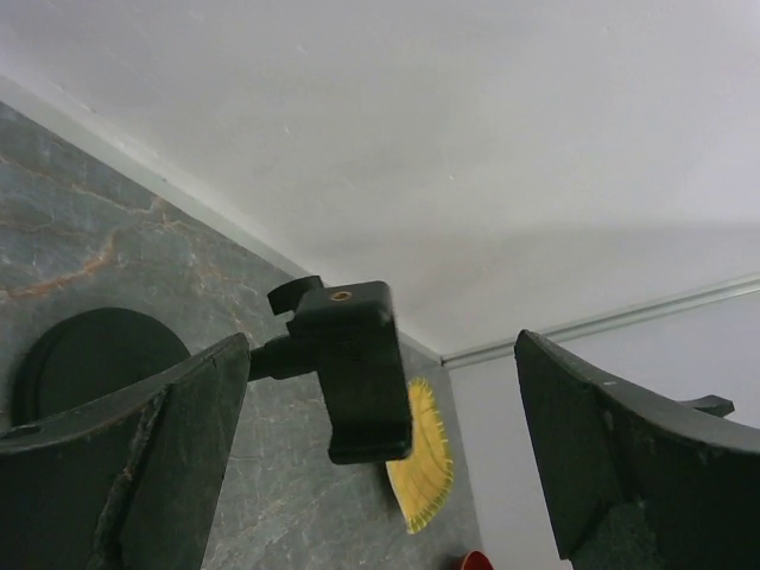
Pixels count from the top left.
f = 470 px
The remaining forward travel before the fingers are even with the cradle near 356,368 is 1 centimetre.
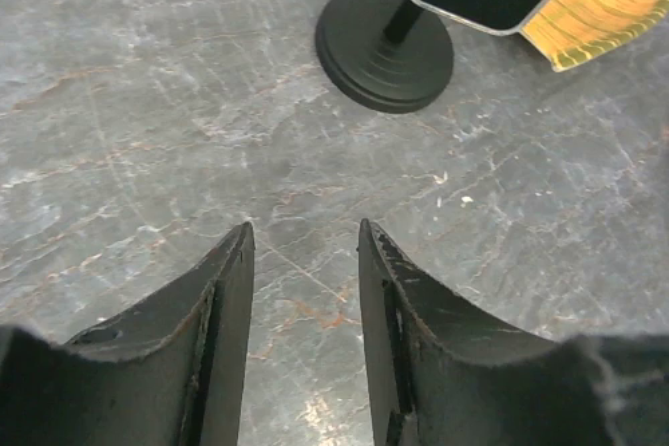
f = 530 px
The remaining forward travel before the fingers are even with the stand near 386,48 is 24 centimetres.
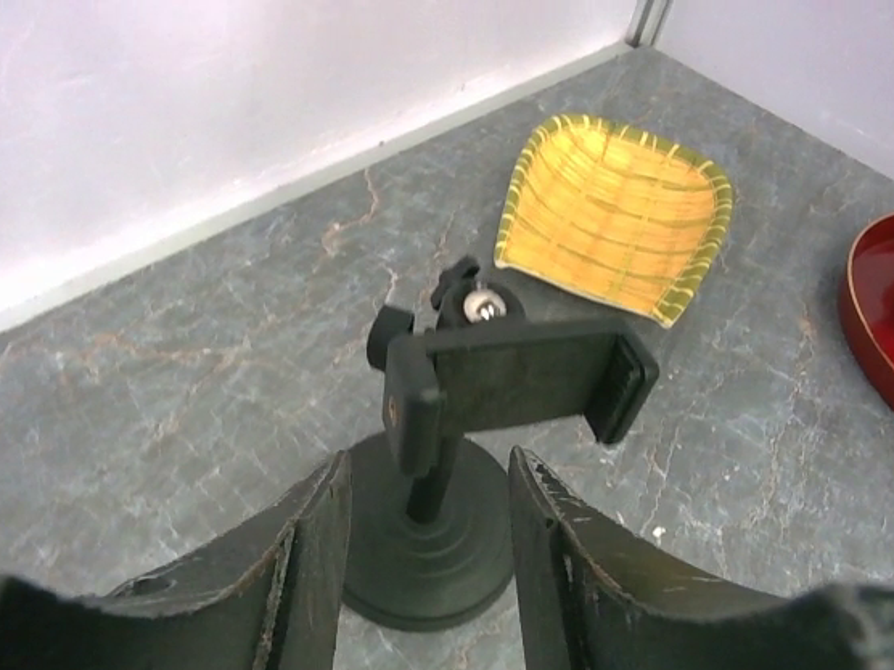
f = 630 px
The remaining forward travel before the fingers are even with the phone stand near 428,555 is 5 centimetres.
